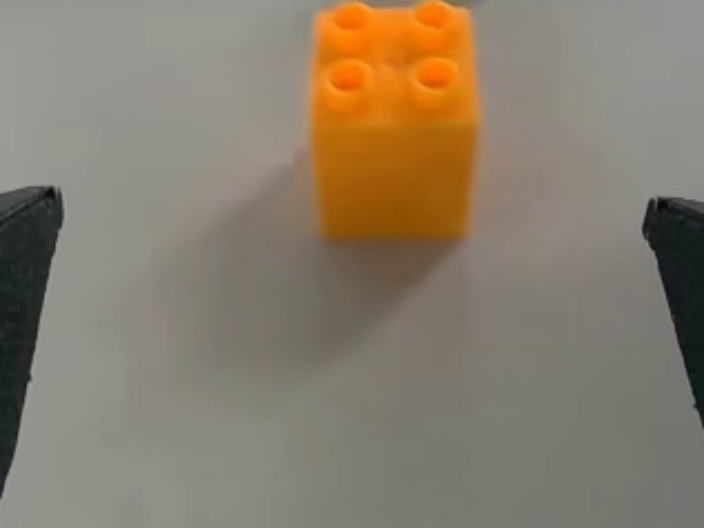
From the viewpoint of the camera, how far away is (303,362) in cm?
17.3

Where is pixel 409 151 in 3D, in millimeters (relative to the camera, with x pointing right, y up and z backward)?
(10, 21, -163)

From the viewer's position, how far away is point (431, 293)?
0.18 m

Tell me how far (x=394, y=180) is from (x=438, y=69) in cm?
2.4

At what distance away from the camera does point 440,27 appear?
170 mm

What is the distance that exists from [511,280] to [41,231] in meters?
0.11

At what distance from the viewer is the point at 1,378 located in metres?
0.08

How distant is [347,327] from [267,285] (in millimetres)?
20

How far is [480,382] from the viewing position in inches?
6.56

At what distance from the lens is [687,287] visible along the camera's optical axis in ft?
0.33

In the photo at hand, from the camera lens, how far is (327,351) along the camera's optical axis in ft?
0.57

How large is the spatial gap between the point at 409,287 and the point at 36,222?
9.9 cm

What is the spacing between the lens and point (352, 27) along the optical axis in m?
0.17

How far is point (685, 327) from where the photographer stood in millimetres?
99

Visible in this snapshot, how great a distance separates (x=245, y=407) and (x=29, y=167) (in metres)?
0.09

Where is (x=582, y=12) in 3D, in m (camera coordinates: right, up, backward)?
(0.058, 0.064, -0.222)

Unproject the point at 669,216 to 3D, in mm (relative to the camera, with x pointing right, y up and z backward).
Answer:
(36, 6, -104)
